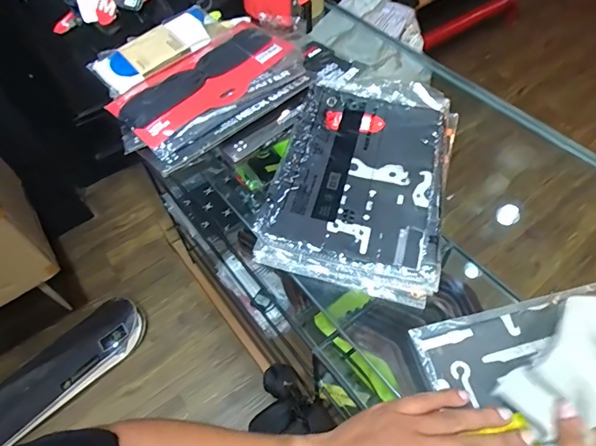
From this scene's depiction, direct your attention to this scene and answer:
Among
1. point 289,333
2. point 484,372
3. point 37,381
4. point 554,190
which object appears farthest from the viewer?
point 554,190

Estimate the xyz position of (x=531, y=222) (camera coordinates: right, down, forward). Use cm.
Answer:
(100.5, -0.4, 182.2)

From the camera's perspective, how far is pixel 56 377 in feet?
5.036

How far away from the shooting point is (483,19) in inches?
94.41

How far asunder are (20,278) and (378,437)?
1.260 meters

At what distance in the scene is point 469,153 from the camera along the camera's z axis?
6.684 ft

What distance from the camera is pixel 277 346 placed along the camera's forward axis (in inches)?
41.68

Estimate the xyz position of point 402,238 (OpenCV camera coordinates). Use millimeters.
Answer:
(113, 17, 459)

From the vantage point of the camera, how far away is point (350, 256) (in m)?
0.449

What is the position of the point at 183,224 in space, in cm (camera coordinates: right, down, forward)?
(-35.4, 0.4, 130.8)

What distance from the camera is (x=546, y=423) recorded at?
1.139 ft

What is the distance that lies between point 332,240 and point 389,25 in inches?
66.68

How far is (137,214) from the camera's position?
6.534ft

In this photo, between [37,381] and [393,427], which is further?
[37,381]

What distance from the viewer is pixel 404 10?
73.01 inches

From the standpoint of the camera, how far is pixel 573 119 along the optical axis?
7.114 feet

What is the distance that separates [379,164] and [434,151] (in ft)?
0.234

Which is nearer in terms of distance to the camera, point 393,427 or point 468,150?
point 393,427

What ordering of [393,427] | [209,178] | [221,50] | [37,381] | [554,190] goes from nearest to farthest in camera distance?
[393,427]
[221,50]
[209,178]
[37,381]
[554,190]

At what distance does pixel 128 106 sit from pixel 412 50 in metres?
1.641

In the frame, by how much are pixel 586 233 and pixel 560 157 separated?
385 millimetres

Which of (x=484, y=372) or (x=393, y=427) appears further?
(x=484, y=372)

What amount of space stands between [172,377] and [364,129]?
1.364 metres
